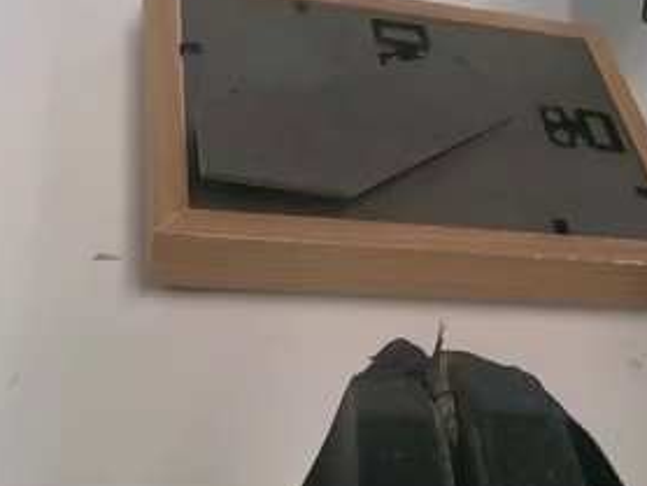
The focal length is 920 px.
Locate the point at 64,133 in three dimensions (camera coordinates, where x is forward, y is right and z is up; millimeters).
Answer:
(262, -73, 30)

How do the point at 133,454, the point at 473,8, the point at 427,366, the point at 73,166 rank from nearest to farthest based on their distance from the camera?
1. the point at 427,366
2. the point at 133,454
3. the point at 73,166
4. the point at 473,8

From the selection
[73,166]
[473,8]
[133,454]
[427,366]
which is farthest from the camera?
[473,8]

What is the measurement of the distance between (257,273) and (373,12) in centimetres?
12.1

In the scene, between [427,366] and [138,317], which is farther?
[138,317]

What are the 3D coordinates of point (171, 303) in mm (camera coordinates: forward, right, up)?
(233, -38, -16)

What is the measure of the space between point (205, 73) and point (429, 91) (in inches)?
2.77

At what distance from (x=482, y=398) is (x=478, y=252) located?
0.567 feet

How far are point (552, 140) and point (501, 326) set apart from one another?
6.9 centimetres

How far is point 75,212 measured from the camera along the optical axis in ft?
0.802

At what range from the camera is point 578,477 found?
0.070 meters

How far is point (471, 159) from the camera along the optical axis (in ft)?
0.907

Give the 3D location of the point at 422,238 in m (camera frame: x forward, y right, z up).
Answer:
(0.248, 0.027, 0.001)

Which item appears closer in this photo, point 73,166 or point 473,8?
point 73,166

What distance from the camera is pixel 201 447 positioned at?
20.9 centimetres

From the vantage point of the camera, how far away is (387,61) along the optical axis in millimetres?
299

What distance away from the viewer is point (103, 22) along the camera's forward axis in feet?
0.979

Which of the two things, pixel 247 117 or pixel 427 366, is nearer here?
pixel 427 366

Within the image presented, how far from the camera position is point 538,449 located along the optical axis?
0.238 feet

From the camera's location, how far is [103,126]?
0.879 feet

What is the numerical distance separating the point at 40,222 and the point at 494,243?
12.1 cm

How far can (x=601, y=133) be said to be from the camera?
301mm
